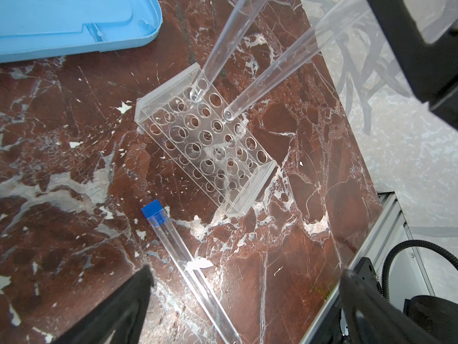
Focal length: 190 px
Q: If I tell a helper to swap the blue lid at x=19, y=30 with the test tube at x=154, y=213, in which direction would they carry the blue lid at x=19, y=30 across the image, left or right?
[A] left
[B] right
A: B
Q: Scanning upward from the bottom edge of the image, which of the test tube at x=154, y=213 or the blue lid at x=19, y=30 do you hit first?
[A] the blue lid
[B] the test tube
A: B
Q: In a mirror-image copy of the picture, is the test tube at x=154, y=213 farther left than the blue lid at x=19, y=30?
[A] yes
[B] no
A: A
